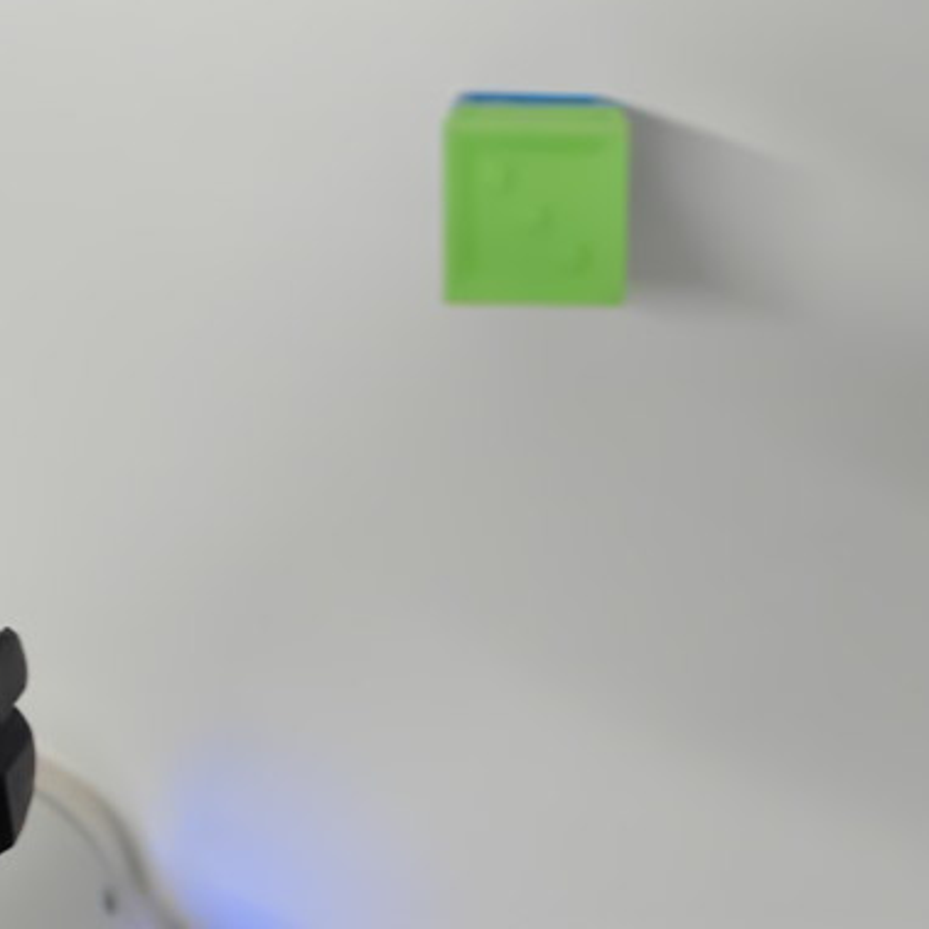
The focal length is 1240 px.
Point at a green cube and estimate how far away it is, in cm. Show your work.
Pixel: (537, 165)
Opposite edges: (446, 200), (627, 200)
Apparent span = 627 - 446 = 181 px
Actual span ≈ 5.3 cm
Distance = focal length * actual span / apparent span = 1240 * 5.3 / 181 = 36.3 cm
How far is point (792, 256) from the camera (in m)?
0.468
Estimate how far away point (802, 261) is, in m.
0.469
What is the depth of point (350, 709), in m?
0.520
